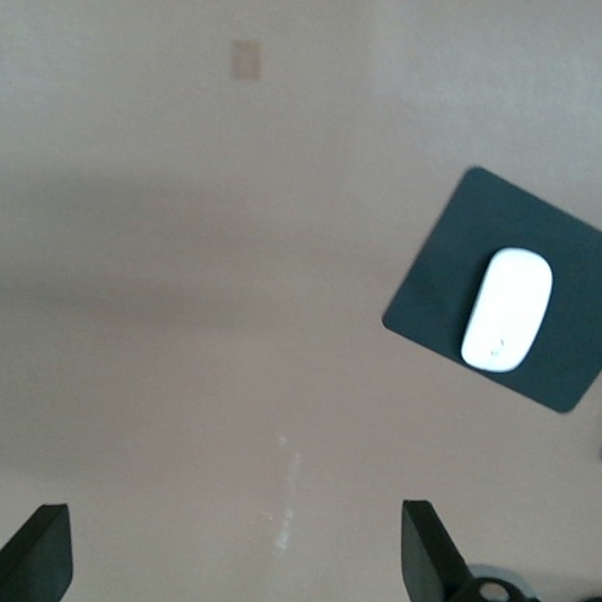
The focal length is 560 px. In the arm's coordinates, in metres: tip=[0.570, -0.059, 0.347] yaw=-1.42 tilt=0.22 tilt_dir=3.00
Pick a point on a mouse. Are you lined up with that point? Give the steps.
Mouse: at (508, 309)
Going straight down, the gripper lands at: (287, 253)
Gap right in the image: about 0.190 m
Gap up in the image: about -0.046 m
Image right, in the arm's axes = (cos(yaw), sin(yaw)) = (cos(-1.42), sin(-1.42)) = (0.150, -0.989)
Image up, in the arm's axes = (-sin(yaw), cos(yaw)) = (0.989, 0.150)
Move = gap right * image right + gap up * image up = 0.190 * (0.150, -0.989) + (-0.046) * (0.989, 0.150) = (-0.017, -0.195) m
Target = tip + move = (0.570, -0.059) + (-0.017, -0.195) = (0.553, -0.254) m
Length of the move = sqrt((-0.017)^2 + (-0.195)^2) = 0.196 m
Lined up (within 0.02 m)? 0.196 >= 0.02, so no
